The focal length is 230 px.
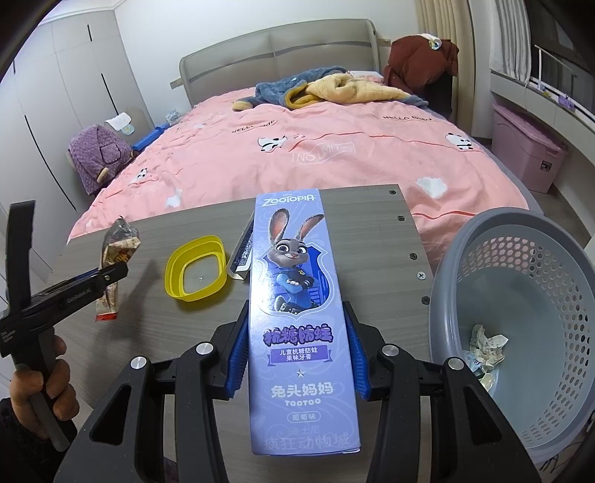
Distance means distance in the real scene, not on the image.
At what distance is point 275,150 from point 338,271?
434 mm

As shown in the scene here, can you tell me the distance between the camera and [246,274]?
8.13 inches

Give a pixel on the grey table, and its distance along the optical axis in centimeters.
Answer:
[148, 334], 18.6 centimeters

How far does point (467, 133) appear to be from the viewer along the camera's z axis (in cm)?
141.6

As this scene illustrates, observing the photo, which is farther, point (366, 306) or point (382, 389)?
point (366, 306)

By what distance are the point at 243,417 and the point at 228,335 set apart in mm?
98

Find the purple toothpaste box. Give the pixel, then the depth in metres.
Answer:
(297,297), 0.103 metres

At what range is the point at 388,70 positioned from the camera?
1.072 meters

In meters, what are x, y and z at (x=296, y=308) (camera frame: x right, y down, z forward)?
(0.000, 0.026, 0.100)

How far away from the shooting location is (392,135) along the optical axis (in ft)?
1.526

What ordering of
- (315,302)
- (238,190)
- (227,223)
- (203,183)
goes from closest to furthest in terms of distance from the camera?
1. (315,302)
2. (227,223)
3. (238,190)
4. (203,183)

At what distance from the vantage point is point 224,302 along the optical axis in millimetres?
198

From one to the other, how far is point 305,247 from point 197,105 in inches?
90.70

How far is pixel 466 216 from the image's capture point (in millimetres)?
322

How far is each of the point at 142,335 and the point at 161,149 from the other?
1063 millimetres

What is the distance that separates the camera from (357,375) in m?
0.077

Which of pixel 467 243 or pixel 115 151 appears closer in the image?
pixel 467 243

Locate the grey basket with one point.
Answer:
[558,389]

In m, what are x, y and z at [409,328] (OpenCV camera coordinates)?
(0.084, 0.060, 0.151)

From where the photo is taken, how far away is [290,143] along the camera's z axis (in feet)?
1.745
